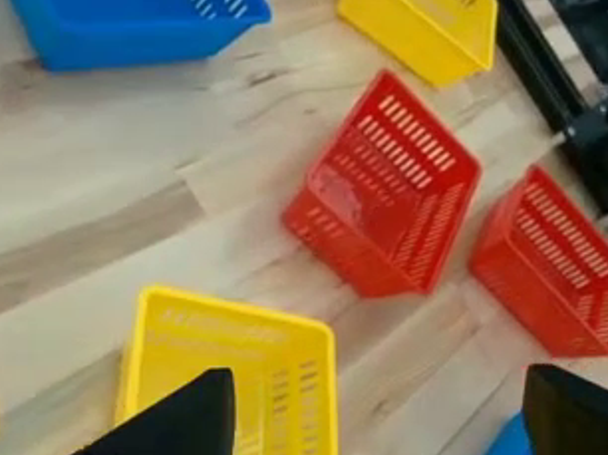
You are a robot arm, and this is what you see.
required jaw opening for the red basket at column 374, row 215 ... 0.120 meters
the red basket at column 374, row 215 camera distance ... 0.503 meters
